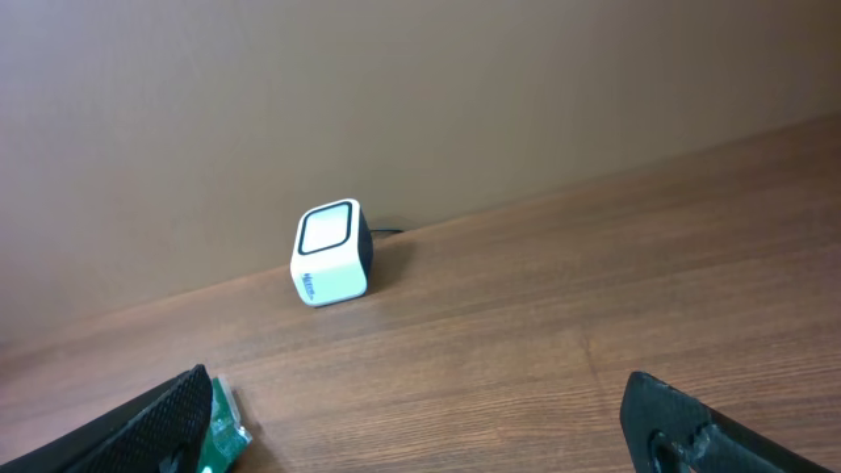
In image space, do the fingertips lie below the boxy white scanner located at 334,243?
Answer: Yes.
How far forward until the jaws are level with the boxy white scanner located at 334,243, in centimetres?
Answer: Approx. 39.4 cm.
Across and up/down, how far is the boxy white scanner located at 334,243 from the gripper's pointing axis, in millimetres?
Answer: The gripper should go 102 mm to the left and 153 mm down.
